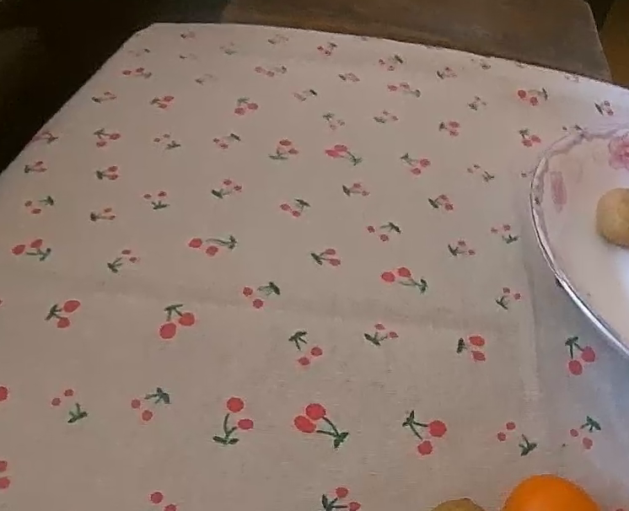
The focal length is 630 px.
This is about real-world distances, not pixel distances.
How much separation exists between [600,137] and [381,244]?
13.1cm

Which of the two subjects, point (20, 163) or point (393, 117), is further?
point (393, 117)

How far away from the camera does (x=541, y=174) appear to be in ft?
0.877

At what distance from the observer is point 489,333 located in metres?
0.245

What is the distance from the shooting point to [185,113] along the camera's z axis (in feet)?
1.113

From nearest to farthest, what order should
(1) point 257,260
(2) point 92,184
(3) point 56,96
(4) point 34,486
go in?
(4) point 34,486, (1) point 257,260, (2) point 92,184, (3) point 56,96

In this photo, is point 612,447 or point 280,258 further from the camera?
point 280,258

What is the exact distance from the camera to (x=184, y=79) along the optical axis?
0.367 m

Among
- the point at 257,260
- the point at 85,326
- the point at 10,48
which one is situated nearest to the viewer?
the point at 85,326

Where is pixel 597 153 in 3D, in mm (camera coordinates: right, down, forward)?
(140, -57, 298)

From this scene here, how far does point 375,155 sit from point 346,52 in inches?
4.19

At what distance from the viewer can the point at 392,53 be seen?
0.396m

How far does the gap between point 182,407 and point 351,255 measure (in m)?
0.099

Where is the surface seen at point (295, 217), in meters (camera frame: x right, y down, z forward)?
(-0.009, -0.017, 0.284)

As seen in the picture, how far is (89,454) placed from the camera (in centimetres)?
19.9

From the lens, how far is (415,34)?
41.7cm

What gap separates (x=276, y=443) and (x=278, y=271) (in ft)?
0.253

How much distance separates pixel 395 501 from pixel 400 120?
22.1 centimetres

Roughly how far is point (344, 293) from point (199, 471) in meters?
0.094

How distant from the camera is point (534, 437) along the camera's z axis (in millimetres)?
213

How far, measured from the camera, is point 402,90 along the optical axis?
0.370 meters

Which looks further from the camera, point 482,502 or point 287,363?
point 287,363

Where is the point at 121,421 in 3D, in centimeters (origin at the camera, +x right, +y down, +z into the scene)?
(-6.9, 5.4, 20.8)
